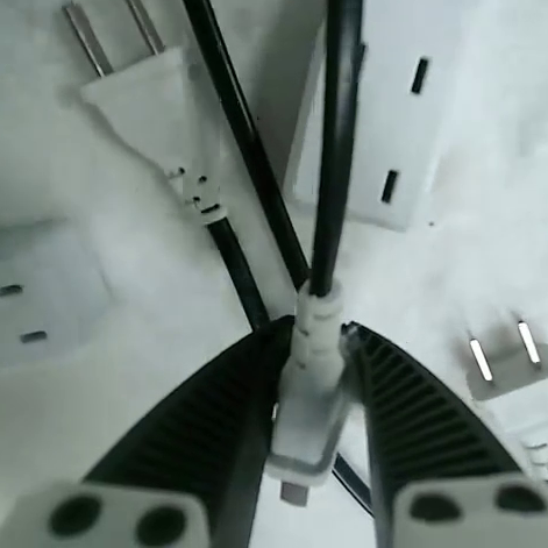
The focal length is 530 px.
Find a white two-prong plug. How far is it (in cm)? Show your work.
Pixel: (147, 100)
Opposite edges: (107, 121), (194, 100)
Span in the image = sqrt((194 - 107)**2 + (121 - 100)**2) = 89 px
Physical span ~ 2.0 cm
Depth = focal length * physical span / span in the image = 530 * 2.0 / 89 = 11.9 cm
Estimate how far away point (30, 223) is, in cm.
13.2
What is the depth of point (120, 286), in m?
0.138
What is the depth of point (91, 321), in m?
0.134
